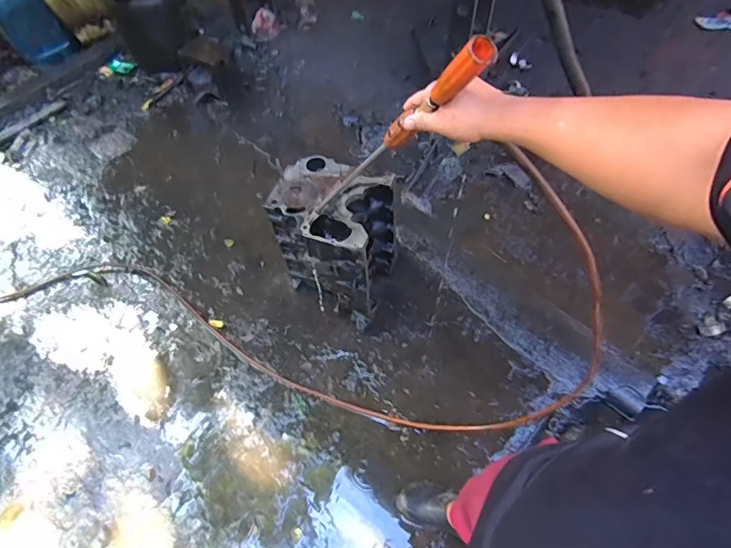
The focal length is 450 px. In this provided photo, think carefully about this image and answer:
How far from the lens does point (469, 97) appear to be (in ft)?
1.757

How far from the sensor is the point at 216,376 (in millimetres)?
1456

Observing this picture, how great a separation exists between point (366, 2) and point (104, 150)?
158.6 centimetres

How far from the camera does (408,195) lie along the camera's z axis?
1.816m

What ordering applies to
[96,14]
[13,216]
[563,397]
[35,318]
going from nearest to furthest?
1. [563,397]
2. [35,318]
3. [13,216]
4. [96,14]

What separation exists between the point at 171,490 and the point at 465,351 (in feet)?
3.231

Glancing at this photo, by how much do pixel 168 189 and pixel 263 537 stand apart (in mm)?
1398

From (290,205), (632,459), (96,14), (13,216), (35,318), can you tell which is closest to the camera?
(632,459)

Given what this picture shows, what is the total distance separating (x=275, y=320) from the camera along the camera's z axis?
61.47 inches

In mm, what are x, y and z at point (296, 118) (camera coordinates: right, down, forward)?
(-326, -726, 2123)

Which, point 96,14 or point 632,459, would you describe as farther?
point 96,14

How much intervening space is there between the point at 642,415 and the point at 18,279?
86.98 inches

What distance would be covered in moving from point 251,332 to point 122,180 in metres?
0.973

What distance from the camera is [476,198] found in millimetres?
1839

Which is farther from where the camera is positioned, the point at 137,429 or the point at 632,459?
the point at 137,429

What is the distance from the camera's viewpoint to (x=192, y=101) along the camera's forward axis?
217.1 centimetres

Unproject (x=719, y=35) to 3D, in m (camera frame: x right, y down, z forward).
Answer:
(1.652, -1.114, 2.201)

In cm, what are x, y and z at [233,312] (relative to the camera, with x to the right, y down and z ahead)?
(-46.7, 13.5, 157.5)

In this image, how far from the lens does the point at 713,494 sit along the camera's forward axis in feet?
0.692

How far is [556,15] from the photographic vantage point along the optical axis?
165.5 centimetres

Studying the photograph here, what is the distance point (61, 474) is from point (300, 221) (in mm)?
1030

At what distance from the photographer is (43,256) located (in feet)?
5.698
